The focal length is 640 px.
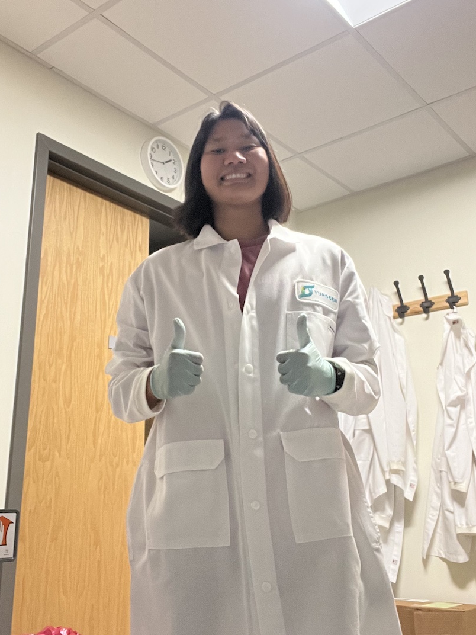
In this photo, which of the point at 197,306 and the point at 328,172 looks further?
the point at 328,172

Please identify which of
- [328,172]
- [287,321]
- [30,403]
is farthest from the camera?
[328,172]

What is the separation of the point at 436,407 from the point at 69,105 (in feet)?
6.70

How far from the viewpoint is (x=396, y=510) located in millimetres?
2894

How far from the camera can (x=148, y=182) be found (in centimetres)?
273

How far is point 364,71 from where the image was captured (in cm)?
248

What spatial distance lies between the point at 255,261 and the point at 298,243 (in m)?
0.09

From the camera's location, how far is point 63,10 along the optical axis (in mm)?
2099

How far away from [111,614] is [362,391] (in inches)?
65.6

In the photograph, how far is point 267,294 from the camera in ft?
3.74

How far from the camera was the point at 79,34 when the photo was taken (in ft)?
7.26

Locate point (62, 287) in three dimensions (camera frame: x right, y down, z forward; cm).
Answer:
(-65, -11, 236)

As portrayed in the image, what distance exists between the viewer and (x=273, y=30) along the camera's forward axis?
224 centimetres

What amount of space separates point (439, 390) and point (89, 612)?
5.57ft

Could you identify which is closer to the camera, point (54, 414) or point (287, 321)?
point (287, 321)

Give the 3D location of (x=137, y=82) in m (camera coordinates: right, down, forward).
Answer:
(-0.40, -0.92, 2.49)

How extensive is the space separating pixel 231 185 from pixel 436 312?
2041 mm

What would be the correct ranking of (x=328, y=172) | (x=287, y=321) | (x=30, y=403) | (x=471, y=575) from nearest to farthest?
(x=287, y=321), (x=30, y=403), (x=471, y=575), (x=328, y=172)

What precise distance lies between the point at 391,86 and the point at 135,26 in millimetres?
1039

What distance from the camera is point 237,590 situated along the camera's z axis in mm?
970

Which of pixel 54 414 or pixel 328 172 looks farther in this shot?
pixel 328 172

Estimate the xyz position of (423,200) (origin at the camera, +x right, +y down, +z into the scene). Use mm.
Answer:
(927, -585, 3217)

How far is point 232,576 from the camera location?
38.4 inches
